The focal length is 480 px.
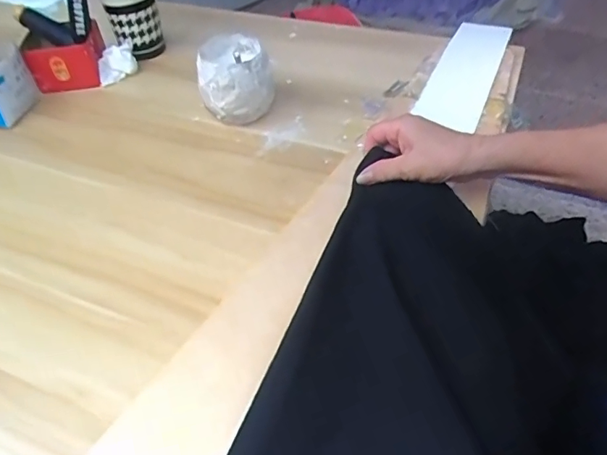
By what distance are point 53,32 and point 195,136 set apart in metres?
0.332

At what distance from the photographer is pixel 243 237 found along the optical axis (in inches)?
18.12

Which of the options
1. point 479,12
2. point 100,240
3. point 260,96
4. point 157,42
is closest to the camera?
point 100,240

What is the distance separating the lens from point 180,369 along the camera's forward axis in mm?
369

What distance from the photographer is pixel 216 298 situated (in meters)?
0.415

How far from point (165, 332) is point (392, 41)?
0.590 meters

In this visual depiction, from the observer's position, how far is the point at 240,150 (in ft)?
1.859

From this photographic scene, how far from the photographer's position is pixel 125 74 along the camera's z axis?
69.3 cm

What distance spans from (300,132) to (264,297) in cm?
24.7

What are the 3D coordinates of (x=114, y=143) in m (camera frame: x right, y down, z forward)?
(-0.228, -0.102, 0.579)

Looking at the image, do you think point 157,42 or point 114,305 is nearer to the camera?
point 114,305

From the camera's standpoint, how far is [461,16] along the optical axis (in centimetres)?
237.0

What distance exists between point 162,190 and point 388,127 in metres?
0.246

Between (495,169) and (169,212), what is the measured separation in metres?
0.318

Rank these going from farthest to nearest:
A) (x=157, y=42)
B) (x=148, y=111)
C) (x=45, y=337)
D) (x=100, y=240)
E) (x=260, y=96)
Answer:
(x=157, y=42) > (x=148, y=111) > (x=260, y=96) > (x=100, y=240) > (x=45, y=337)

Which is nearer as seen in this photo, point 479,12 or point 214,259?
point 214,259

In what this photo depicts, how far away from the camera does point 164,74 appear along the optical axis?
27.88 inches

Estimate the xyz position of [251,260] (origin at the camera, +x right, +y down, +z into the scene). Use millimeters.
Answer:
(-47, 30, 438)

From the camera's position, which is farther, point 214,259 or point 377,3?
point 377,3

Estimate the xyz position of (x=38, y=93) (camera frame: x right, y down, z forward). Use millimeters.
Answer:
(-361, -182, 653)

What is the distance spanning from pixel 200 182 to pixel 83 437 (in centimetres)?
28.1

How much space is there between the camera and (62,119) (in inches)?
24.79

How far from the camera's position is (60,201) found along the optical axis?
524 mm
